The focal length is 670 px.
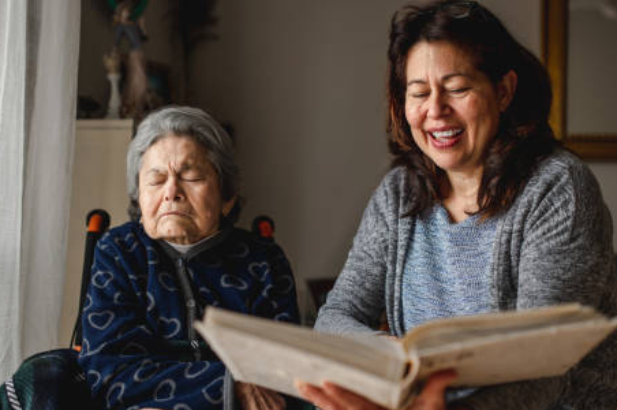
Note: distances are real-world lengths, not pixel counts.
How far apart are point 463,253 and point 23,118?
3.81ft

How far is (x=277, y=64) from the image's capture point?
10.5ft

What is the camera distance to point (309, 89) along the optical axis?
3200mm

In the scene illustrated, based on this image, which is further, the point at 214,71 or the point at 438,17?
the point at 214,71

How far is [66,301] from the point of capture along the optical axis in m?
2.01

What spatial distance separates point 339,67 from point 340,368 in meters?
2.60

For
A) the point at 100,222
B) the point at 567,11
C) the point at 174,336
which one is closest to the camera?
the point at 174,336

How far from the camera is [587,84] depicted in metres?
3.00

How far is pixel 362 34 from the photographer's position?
3.17m

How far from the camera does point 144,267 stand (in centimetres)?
145

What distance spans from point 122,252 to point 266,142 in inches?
71.9

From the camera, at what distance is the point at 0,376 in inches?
63.2

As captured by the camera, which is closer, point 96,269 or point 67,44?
point 96,269

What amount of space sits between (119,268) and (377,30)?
2.11 metres

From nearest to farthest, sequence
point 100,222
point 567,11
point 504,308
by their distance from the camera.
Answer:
point 504,308, point 100,222, point 567,11

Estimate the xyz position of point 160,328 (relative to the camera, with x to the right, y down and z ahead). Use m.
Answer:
(-0.31, 0.26, 1.41)

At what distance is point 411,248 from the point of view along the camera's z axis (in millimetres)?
1355

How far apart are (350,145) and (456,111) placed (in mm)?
1954

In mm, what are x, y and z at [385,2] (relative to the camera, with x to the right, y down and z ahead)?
(363, -951, 3151)

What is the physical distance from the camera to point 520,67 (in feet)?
4.33

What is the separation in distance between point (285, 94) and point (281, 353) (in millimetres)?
2567

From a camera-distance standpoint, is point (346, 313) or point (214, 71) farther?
point (214, 71)

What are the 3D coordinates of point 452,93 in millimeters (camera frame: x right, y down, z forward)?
(270, -208, 1249)
